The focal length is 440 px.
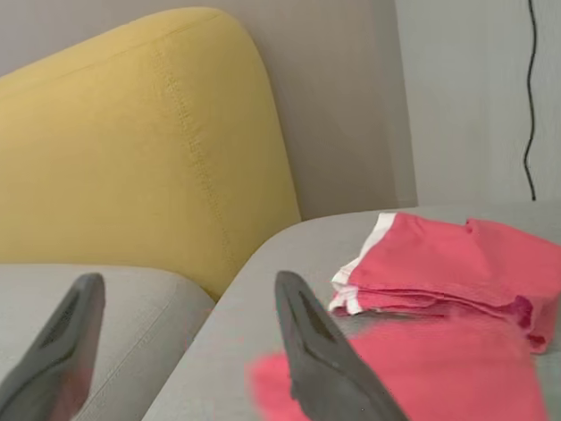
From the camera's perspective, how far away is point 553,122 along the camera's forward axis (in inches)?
36.88

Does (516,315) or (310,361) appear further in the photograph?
(516,315)

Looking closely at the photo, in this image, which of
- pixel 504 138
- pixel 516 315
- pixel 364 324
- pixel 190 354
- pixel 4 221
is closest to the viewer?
pixel 516 315

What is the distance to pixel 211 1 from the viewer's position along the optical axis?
31.81 inches

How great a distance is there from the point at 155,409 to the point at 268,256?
266 mm

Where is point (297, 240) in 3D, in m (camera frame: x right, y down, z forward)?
(0.021, 0.042, 0.605)

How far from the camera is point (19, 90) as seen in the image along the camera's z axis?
0.700 metres

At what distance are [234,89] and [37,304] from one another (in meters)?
0.449

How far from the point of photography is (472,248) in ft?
1.338

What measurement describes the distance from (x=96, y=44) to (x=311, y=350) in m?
0.710

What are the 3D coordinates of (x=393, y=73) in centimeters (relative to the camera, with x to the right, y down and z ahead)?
(20.1, -24.9, 88.6)

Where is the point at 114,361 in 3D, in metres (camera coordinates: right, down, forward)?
(-0.196, 0.182, 0.486)

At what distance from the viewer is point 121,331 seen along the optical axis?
1.722ft

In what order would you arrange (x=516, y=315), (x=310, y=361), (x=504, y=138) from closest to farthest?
(x=310, y=361)
(x=516, y=315)
(x=504, y=138)

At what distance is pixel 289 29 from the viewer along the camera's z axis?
2.610 feet

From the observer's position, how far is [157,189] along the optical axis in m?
0.649

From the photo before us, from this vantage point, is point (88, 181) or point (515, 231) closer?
point (515, 231)

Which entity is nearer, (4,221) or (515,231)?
(515,231)

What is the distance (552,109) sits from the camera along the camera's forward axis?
929mm

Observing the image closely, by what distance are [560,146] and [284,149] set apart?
526 millimetres

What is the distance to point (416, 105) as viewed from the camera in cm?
100.6

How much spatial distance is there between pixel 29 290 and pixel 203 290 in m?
0.291

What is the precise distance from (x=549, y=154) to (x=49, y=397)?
106.4 centimetres
